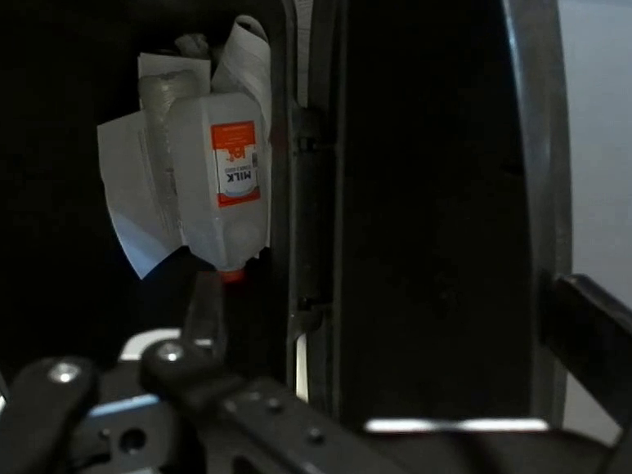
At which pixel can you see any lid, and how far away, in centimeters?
<434, 190>, 31 centimetres

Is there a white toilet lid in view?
no

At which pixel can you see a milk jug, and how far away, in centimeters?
<218, 181>, 74 centimetres

